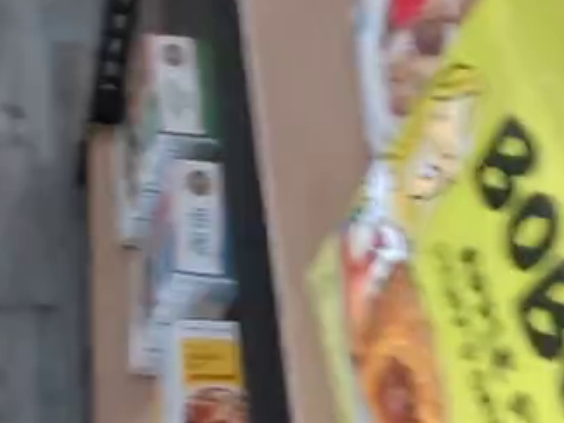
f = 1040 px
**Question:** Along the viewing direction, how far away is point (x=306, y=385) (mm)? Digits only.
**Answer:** 361

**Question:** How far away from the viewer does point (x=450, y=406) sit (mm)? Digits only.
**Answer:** 278

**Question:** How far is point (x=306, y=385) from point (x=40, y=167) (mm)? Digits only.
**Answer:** 989

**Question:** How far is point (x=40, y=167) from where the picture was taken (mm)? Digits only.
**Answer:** 1296

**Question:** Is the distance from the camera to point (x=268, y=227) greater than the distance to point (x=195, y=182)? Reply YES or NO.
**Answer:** NO

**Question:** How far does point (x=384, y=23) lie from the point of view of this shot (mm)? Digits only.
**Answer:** 431

